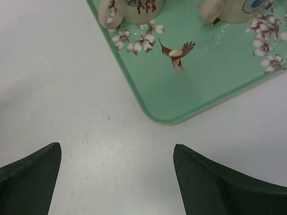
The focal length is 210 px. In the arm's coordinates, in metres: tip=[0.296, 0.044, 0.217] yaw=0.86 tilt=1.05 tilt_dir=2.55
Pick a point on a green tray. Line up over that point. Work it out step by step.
Green tray: pixel (205, 76)
Where the gripper would land: (144, 153)
Error right in the picture ~ 0.111 m
Error up in the picture ~ 0.134 m
Picture right, in the arm's axes = (cos(yaw), sin(yaw)) = (cos(0.86), sin(0.86)) = (0.652, 0.758)
Picture up, in the arm's axes = (-sin(yaw), cos(yaw)) = (-0.758, 0.652)
Move = error right * picture right + error up * picture up = 0.111 * (0.652, 0.758) + 0.134 * (-0.758, 0.652) = (-0.029, 0.172) m
New position = tip + move = (0.296, 0.044) + (-0.029, 0.172) = (0.267, 0.216) m
Length of the move = sqrt((-0.029)**2 + 0.172**2) = 0.174 m
Already lined up (within 0.02 m)? 0.174 >= 0.02, so no
